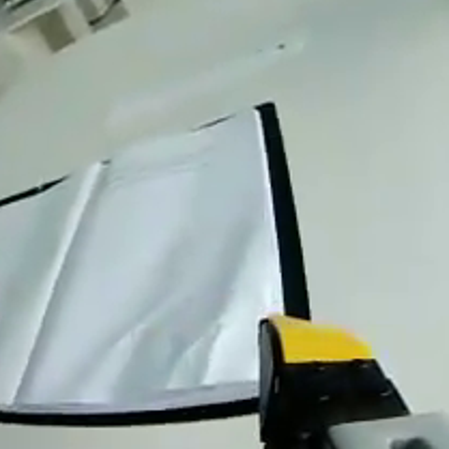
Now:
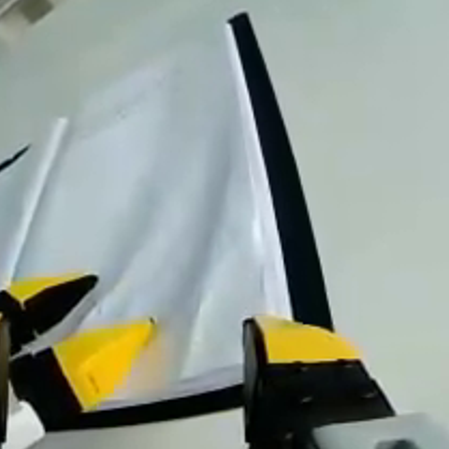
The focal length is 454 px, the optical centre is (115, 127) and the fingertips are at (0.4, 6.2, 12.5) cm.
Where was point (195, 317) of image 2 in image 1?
[213, 343]
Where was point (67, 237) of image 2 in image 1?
[99, 276]
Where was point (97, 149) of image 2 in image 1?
[127, 202]
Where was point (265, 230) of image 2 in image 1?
[272, 289]
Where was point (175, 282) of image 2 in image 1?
[196, 318]
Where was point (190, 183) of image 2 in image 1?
[211, 247]
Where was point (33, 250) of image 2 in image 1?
[67, 283]
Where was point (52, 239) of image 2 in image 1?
[85, 276]
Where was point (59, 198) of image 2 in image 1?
[91, 242]
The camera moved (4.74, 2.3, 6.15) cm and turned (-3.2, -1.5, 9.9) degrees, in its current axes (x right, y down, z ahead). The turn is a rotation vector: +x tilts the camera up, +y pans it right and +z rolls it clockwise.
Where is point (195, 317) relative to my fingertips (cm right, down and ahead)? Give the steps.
Same point in image 1: (213, 343)
Lens distortion: too large to triangulate
Depth by eye ~ 17.4 cm
Right of the camera ~ 3.3 cm
Down from the camera ~ 7.9 cm
From the fingertips = (right, down, depth) - fingertips = (3.3, 7.9, 17.4) - (0.4, 6.2, 12.5) = (2.9, 1.7, 4.9) cm
Is that point where the fingertips would close? no
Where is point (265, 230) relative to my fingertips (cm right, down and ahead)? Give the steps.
Same point in image 1: (272, 289)
Lens distortion: too large to triangulate
Depth by eye ~ 18.6 cm
Right of the camera ~ 6.5 cm
Down from the camera ~ 4.5 cm
From the fingertips = (right, down, depth) - fingertips = (6.5, 4.5, 18.6) - (0.4, 6.2, 12.5) = (6.1, -1.7, 6.1) cm
Is that point where the fingertips would close? no
